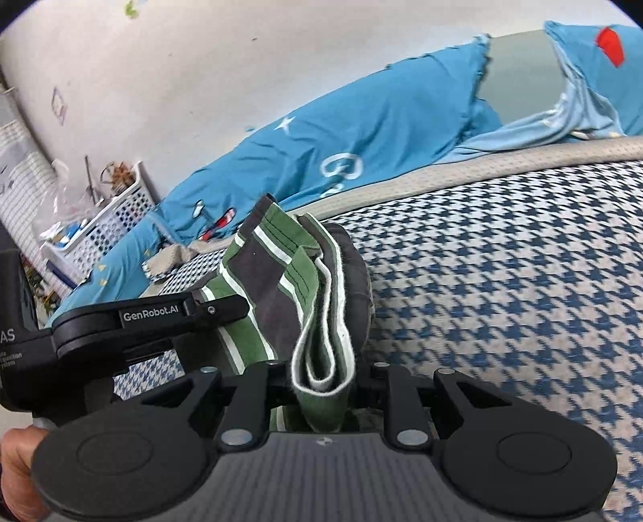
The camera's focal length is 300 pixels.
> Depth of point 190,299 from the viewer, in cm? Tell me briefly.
Point 190,299 lies at roughly 15.9 cm from the camera.
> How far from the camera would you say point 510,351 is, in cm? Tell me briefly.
Measured from the camera, point 510,351 is 17.4 cm away.
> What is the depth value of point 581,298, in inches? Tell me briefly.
From the lens, point 581,298 is about 6.2 in away.
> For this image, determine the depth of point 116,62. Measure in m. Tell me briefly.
Point 116,62 appears at a camera distance of 0.518 m.
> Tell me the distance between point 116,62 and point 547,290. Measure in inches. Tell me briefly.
Point 116,62 and point 547,290 sit about 40.5 in from each other.
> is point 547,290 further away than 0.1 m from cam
yep
